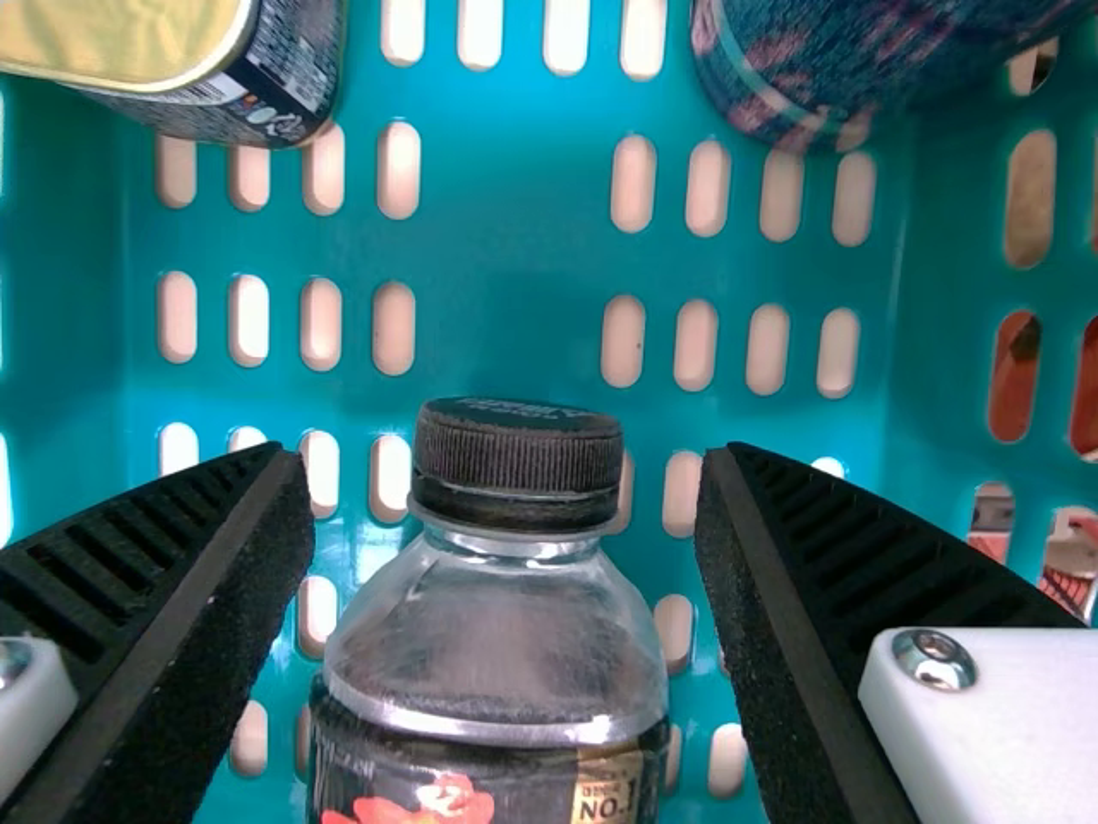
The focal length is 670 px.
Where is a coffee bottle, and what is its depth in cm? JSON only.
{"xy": [493, 653], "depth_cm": 10.9}
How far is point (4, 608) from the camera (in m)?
0.076
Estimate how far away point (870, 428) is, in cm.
16.8
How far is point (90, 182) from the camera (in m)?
0.150
